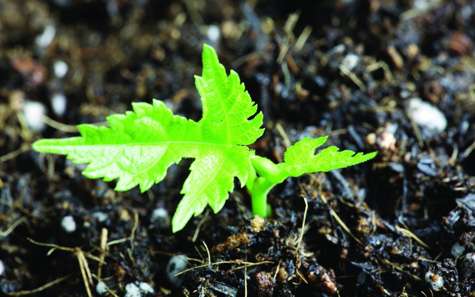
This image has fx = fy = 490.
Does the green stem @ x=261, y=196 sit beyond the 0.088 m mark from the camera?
no
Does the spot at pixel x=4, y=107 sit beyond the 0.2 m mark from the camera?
no
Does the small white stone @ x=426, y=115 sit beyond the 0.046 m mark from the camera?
yes
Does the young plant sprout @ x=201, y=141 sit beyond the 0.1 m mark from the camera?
no
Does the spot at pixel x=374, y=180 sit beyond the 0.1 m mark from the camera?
no
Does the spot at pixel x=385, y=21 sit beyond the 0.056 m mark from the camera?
yes
